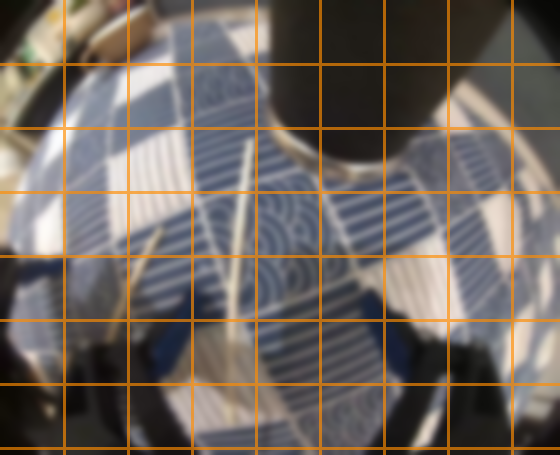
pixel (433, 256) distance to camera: 125 millimetres.
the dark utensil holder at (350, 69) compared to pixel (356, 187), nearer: The dark utensil holder at (350, 69).
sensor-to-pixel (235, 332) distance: 115 millimetres.
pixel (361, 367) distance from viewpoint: 110 millimetres.
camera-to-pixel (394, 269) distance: 123 millimetres.
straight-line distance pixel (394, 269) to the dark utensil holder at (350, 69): 115 millimetres.
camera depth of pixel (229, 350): 112 millimetres.
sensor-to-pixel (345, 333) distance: 115 millimetres.
